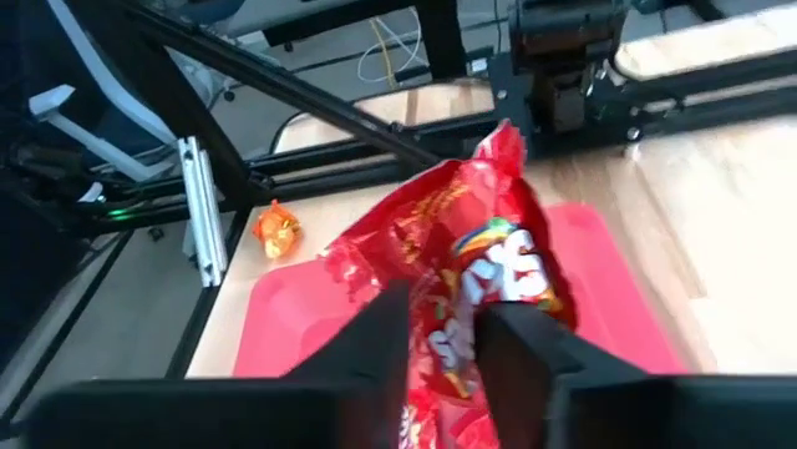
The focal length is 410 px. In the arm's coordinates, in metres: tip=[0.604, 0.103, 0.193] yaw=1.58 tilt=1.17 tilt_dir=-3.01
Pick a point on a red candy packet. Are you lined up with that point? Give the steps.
Red candy packet: pixel (480, 268)
Spot straight below the gripper: (445, 293)
Error right in the picture ≈ 0.011 m
Error up in the picture ≈ -0.004 m
Picture right, in the arm's axes = (cos(yaw), sin(yaw)) = (cos(1.58), sin(1.58)) = (-0.009, 1.000)
Picture up, in the arm's axes = (-sin(yaw), cos(yaw)) = (-1.000, -0.009)
Move = error right × picture right + error up × picture up = 0.011 × (-0.009, 1.000) + (-0.004) × (-1.000, -0.009) = (0.004, 0.011) m
Target = tip + move = (0.604, 0.103) + (0.004, 0.011) = (0.608, 0.114) m
Distance to move = √(0.004² + 0.011²) = 0.012 m
Lined up (within 0.02 m)? 0.012 < 0.02, so yes
